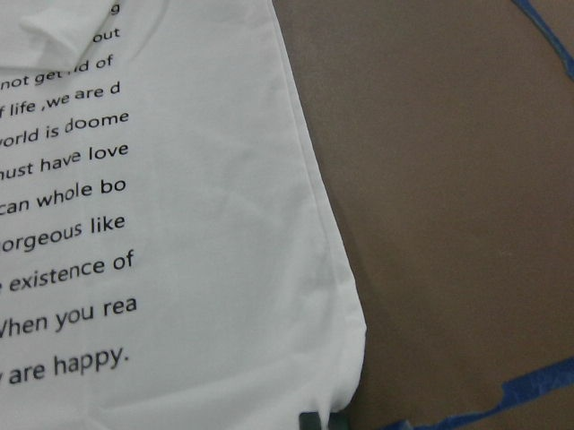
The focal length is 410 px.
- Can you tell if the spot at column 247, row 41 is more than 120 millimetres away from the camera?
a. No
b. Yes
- b. Yes
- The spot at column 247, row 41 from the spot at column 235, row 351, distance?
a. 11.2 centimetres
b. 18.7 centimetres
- b. 18.7 centimetres
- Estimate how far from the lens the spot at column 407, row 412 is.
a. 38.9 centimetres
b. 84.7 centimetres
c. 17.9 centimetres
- c. 17.9 centimetres
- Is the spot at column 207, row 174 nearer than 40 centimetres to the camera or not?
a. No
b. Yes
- b. Yes
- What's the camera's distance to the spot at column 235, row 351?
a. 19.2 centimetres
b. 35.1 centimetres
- a. 19.2 centimetres
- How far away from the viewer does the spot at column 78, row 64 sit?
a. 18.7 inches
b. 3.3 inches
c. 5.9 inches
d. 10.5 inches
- d. 10.5 inches
